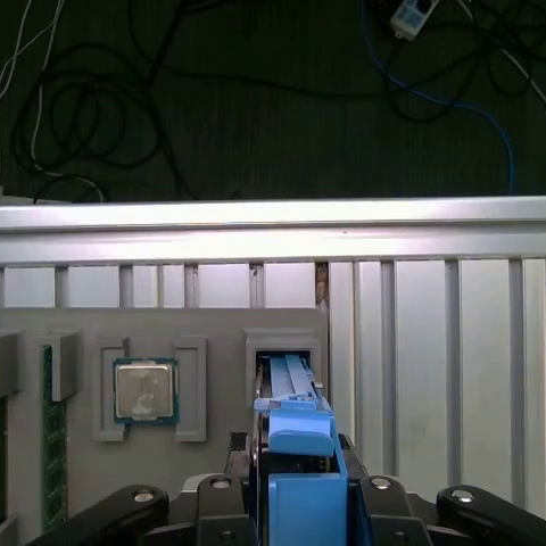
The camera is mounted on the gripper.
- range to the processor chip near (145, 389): 0.258 metres
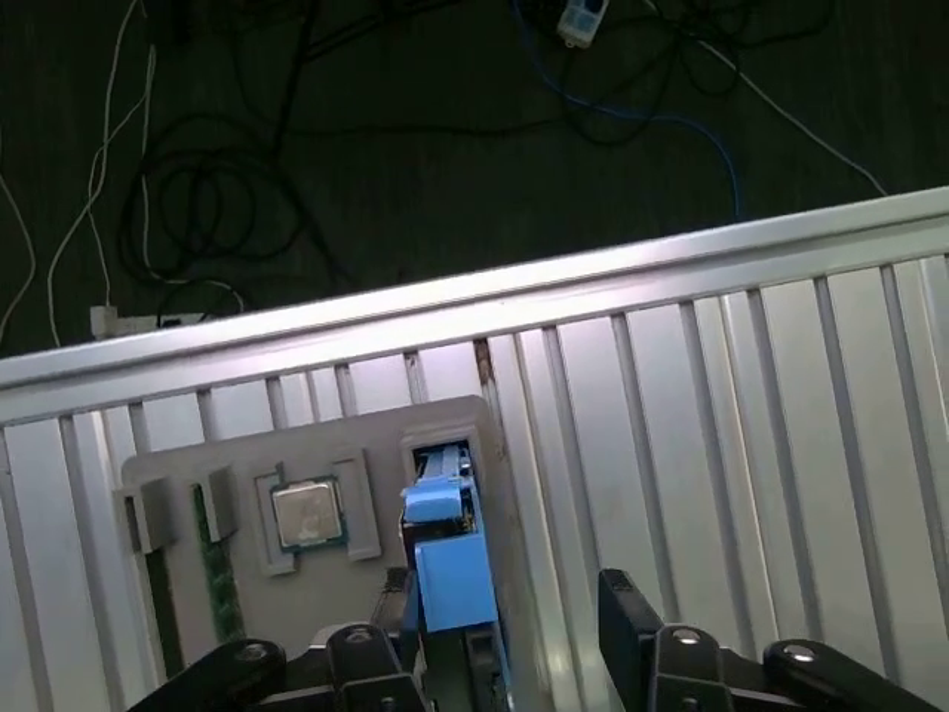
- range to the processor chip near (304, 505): 0.312 metres
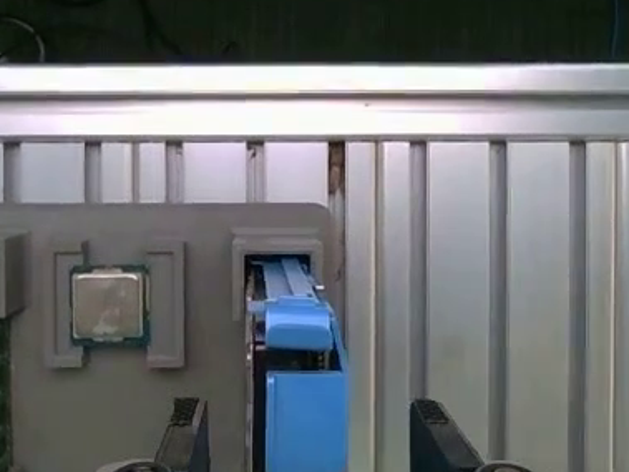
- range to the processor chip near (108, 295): 0.303 metres
